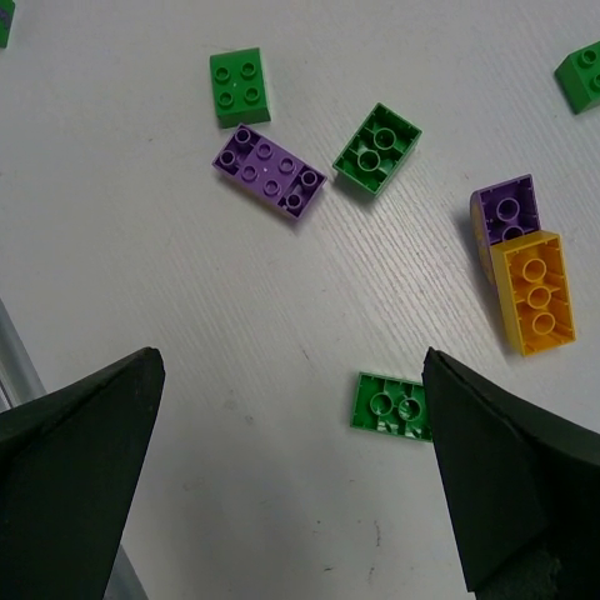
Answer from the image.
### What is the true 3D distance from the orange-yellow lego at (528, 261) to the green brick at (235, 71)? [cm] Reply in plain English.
The estimated distance from the green brick at (235, 71) to the orange-yellow lego at (528, 261) is 20.6 centimeters.

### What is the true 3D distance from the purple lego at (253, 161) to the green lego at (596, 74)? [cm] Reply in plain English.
The estimated distance from the green lego at (596, 74) to the purple lego at (253, 161) is 20.9 centimeters.

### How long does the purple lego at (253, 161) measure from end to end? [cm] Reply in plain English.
Measured along its longest side, the purple lego at (253, 161) is about 6.3 centimeters.

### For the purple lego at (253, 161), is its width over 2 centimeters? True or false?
true

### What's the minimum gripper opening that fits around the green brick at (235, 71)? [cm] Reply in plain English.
The real-world width of the green brick at (235, 71) is close to 3.2 centimeters.

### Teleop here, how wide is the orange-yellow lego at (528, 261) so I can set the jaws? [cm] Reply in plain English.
A gripper closing on the orange-yellow lego at (528, 261) needs an opening of about 3.7 centimeters.

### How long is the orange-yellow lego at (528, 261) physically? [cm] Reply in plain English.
Physically, the orange-yellow lego at (528, 261) is about 6.7 centimeters in length.

